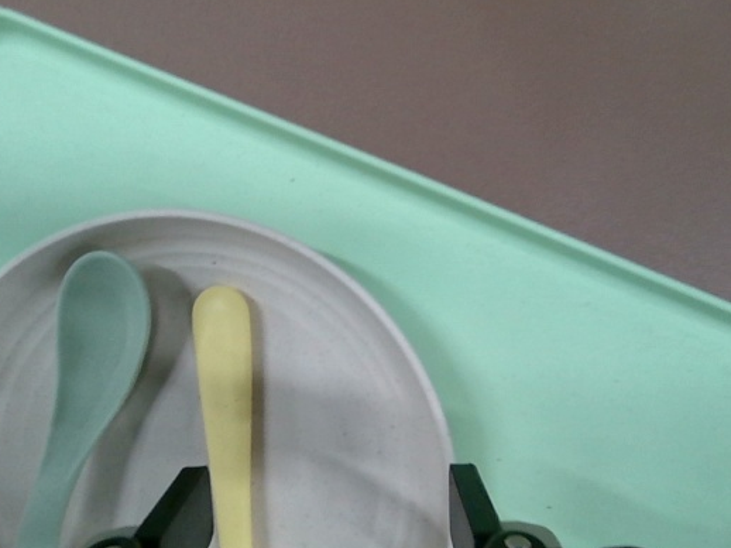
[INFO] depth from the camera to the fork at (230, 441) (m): 0.200
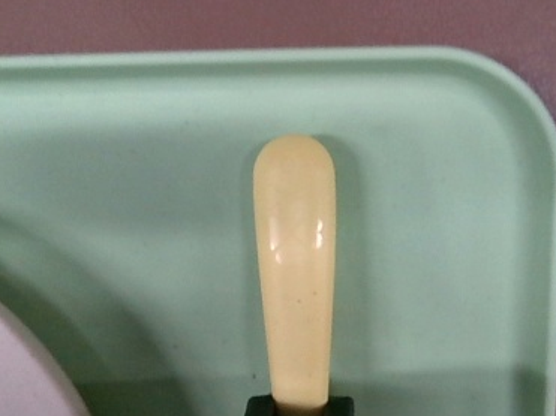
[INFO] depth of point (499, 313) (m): 0.156
